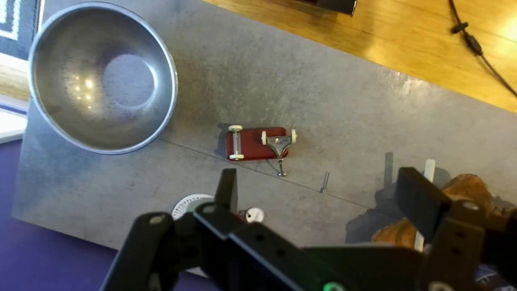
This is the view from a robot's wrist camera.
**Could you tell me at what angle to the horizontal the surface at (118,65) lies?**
roughly 2 deg

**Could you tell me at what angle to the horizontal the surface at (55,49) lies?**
roughly 64 deg

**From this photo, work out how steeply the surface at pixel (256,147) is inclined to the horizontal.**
roughly 16 deg

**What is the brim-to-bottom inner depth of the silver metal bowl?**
roughly 7.8 cm

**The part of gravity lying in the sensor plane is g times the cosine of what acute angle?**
roughly 78 deg

